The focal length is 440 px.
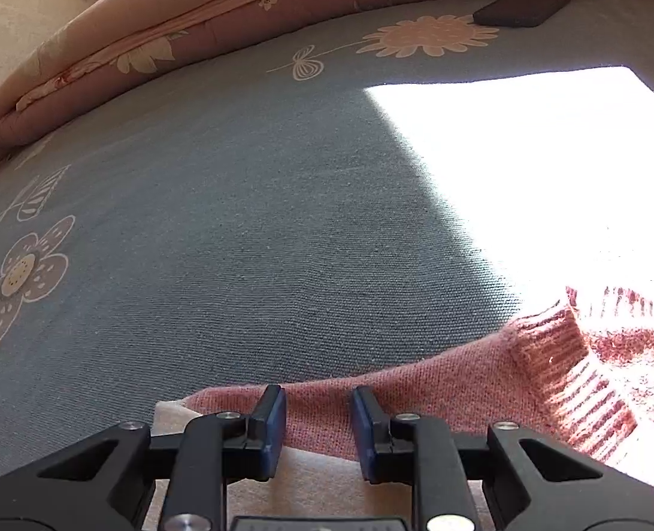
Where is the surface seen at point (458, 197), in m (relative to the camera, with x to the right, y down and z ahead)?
(0.068, -0.035, 0.222)

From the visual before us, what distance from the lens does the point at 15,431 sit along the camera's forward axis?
0.21 metres

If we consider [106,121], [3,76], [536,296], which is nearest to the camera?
[536,296]

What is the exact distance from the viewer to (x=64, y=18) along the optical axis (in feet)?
5.48

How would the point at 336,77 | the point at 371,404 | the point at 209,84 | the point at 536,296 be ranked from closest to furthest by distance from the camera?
the point at 371,404
the point at 536,296
the point at 336,77
the point at 209,84

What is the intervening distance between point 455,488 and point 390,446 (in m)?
0.03

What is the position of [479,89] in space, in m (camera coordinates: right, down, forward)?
(0.111, -0.130, 0.297)

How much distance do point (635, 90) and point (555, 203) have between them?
14.9 centimetres

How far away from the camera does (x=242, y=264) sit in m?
0.24

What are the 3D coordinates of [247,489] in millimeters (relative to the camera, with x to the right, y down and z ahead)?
(-27, 75, 135)

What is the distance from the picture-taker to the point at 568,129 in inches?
9.15

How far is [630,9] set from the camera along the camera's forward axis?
35.6 centimetres

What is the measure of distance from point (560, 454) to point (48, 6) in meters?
2.41

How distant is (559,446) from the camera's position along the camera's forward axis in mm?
77

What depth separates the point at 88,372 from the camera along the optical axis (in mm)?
223

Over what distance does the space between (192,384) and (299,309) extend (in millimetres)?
60

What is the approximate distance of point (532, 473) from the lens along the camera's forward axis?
0.217 ft

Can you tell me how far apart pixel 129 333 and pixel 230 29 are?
0.58m

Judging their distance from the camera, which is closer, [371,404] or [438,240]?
[371,404]

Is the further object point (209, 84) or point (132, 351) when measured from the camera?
point (209, 84)

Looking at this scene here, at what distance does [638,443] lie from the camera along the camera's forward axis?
0.11 meters

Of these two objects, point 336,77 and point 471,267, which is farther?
point 336,77

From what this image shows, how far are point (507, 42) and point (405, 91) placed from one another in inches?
5.06
